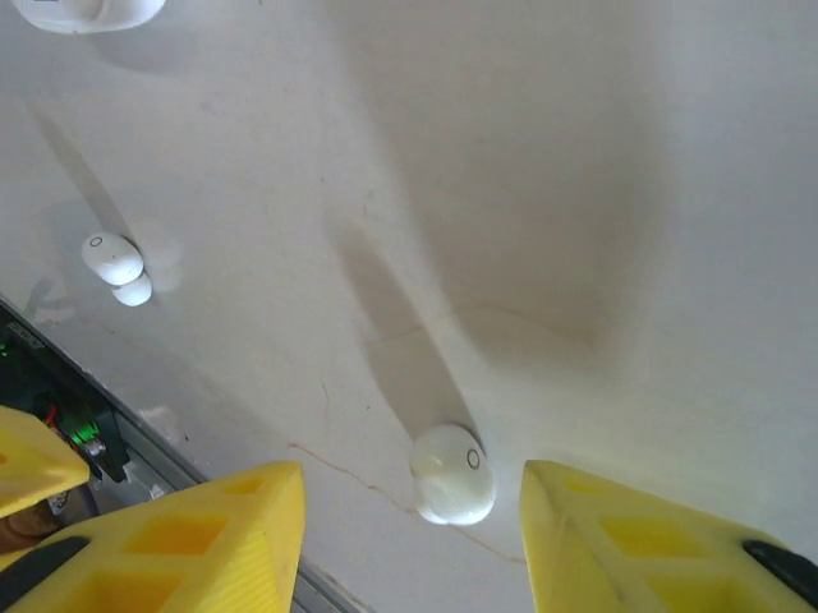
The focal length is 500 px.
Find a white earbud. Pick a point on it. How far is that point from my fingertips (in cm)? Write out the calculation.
Where the fingertips would meet: pixel (413, 486), depth ≈ 9.4 cm
White earbud: pixel (453, 475), depth ≈ 10.5 cm
Ahead = object depth − fingertip depth = 10.5 − 9.4 = 1.1 cm
Right of the fingertips ≈ 0.8 cm
Down from the fingertips ≈ 0.2 cm
Distance = √(ahead² + right² + down²) = √(1.1² + 0.8² + 0.2²) = 1.4 cm
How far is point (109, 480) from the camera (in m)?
0.361
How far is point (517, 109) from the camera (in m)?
0.074
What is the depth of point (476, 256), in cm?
8.9
